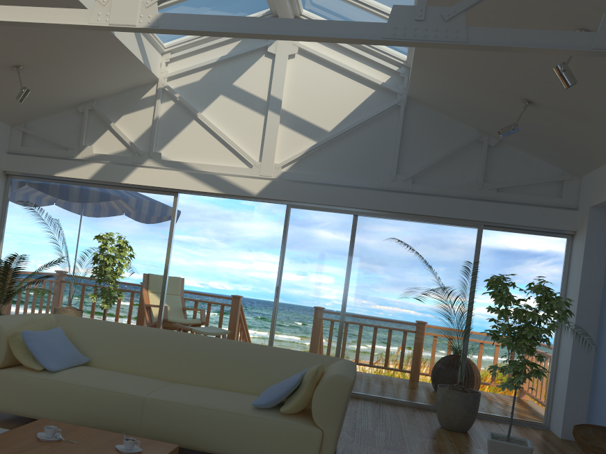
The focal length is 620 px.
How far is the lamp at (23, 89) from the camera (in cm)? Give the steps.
Edges: (19, 65), (23, 102)
True span ~ 37.1 cm
Span in pixels = sqrt((23 - 19)**2 + (102 - 65)**2) = 37 px
Depth = focal length * true span / span in pixels = 620 * 37.1 / 37 = 621.7 cm
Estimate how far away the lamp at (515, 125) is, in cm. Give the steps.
Edges: (531, 101), (501, 138)
True span ~ 40.5 cm
Span in pixels = sqrt((531 - 501)**2 + (138 - 101)**2) = 48 px
Depth = focal length * true span / span in pixels = 620 * 40.5 / 48 = 523.1 cm
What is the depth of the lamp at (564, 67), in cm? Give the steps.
Edges: (579, 28), (565, 89)
True span ~ 38.5 cm
Span in pixels = sqrt((579 - 565)**2 + (89 - 28)**2) = 63 px
Depth = focal length * true span / span in pixels = 620 * 38.5 / 63 = 378.9 cm
